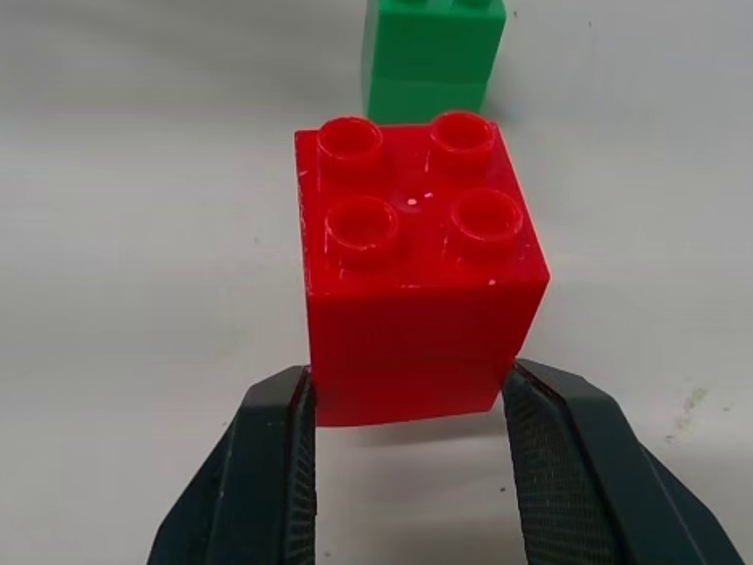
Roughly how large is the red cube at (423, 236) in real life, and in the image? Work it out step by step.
Actual size ≈ 4.5 cm
Endpoints: (415, 125), (436, 416)
Size in pixels = √((436 − 415)² + (416 − 125)²) = 292 px
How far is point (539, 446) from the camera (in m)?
0.08
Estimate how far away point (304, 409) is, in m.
0.08
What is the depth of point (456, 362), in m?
0.09
